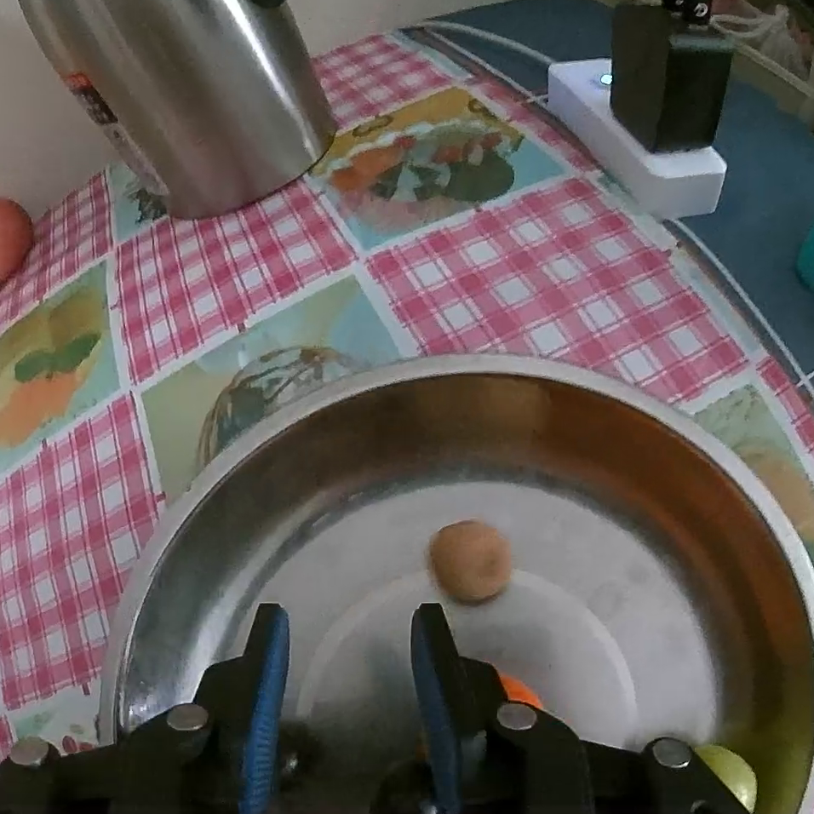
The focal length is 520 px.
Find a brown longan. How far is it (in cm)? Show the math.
Pixel: (468, 561)
Opposite edges: (470, 519), (470, 605)
Size in the image = 605 - 519 = 86 px
Real size ≈ 2.8 cm
Depth = focal length * real size / size in the image = 520 * 2.8 / 86 = 16.9 cm
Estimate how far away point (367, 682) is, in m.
0.167
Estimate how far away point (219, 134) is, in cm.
21.9
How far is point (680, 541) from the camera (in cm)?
14.4
